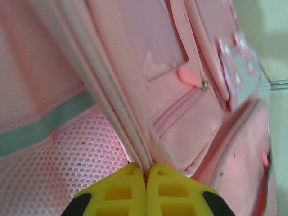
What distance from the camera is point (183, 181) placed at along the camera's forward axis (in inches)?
2.81

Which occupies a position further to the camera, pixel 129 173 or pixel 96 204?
pixel 129 173

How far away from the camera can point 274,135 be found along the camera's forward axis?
67.0 cm

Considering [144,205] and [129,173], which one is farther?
[129,173]

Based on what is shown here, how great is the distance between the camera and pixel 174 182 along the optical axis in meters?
0.07

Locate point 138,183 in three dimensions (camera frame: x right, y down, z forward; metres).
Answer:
(-0.002, 0.031, 0.070)

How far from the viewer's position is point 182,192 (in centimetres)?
7.0

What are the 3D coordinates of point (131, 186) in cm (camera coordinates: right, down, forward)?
(-0.5, 3.2, 7.0)

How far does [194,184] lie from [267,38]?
2.009 ft

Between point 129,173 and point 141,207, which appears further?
point 129,173

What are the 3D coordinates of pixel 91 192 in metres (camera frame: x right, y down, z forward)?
(-0.019, 0.031, 0.064)

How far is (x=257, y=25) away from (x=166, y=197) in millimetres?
582

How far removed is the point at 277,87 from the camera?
71.3cm

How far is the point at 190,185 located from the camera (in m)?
0.07

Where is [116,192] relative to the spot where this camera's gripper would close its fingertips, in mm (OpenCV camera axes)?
(-13, 0, -22)

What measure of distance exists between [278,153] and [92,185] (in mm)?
781

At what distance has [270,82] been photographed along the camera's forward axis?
0.72 m

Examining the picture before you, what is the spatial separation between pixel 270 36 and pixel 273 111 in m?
0.33

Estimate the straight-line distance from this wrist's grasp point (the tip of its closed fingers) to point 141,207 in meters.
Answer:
0.04

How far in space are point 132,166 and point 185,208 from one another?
0.111ft

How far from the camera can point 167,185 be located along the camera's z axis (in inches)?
2.81

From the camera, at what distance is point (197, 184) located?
0.227 feet
